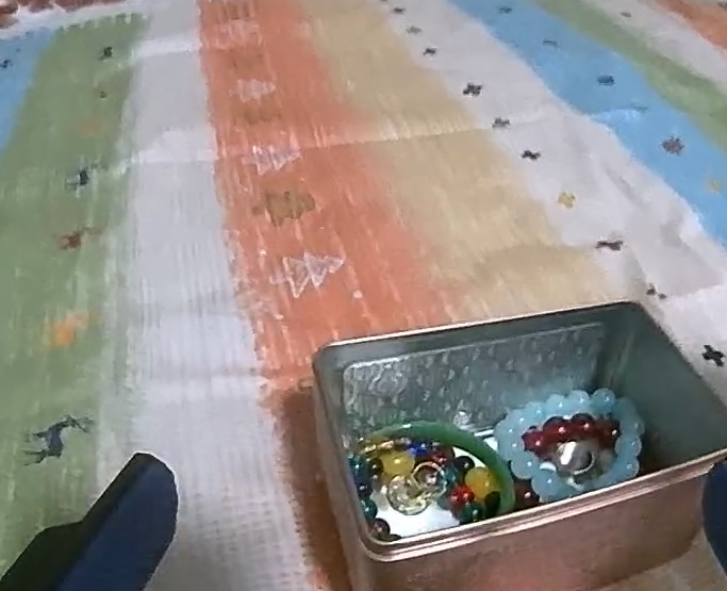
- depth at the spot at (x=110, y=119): 52.5 cm
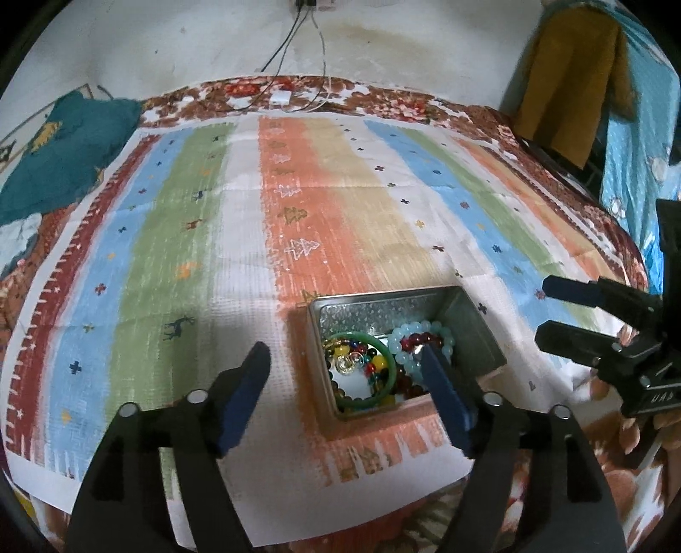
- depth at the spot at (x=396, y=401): 21.1 cm
